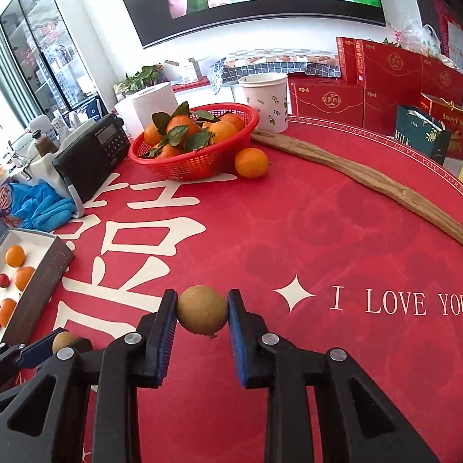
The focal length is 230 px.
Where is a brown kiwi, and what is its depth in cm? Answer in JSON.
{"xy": [203, 309], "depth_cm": 10.3}
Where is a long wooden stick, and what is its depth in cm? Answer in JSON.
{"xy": [364, 182], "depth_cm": 18.1}
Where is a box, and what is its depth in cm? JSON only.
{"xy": [36, 281], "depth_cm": 19.1}
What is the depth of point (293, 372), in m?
0.06
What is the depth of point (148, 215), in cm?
24.8
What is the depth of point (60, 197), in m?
0.32
